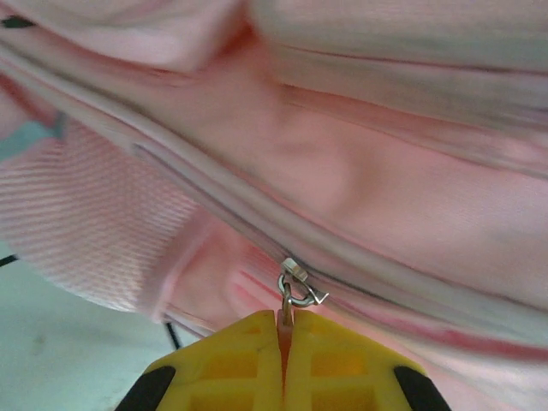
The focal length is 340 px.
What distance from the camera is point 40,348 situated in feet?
0.565

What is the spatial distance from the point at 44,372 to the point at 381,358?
0.180m

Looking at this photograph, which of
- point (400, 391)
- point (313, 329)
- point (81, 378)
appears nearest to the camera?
point (400, 391)

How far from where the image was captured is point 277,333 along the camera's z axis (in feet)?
0.255

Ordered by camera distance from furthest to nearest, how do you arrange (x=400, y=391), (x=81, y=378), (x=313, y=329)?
(x=81, y=378) > (x=313, y=329) > (x=400, y=391)

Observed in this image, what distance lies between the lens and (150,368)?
2.53 inches

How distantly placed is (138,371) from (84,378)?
0.088 ft

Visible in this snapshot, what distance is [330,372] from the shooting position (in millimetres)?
71

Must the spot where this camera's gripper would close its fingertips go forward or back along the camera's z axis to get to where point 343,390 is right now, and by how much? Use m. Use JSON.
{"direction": "back", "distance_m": 0.035}

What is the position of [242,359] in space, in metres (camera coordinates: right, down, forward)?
(-0.006, 0.032, 0.072)

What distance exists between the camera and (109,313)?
0.179 meters

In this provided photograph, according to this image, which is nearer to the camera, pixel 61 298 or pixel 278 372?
pixel 278 372

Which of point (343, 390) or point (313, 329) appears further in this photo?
point (313, 329)

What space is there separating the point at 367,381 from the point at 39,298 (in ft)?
0.603

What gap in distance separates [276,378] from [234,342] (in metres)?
0.016

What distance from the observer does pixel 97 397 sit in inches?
6.65

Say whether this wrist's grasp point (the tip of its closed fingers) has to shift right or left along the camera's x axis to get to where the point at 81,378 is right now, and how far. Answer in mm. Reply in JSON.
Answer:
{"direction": "left", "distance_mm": 98}

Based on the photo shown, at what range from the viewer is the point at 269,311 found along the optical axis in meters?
0.091

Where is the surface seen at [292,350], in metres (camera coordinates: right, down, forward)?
(0.004, 0.030, 0.070)

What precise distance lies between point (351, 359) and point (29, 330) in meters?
0.179

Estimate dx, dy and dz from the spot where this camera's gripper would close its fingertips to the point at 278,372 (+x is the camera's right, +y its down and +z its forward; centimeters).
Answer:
(0.0, -0.3, -3.1)

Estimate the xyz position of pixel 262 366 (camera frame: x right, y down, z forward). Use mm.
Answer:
(-2, 31, 65)

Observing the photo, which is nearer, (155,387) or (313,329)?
(155,387)

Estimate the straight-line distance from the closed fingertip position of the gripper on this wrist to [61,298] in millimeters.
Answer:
143

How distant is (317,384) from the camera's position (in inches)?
2.33

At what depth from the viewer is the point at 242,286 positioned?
4.34 inches
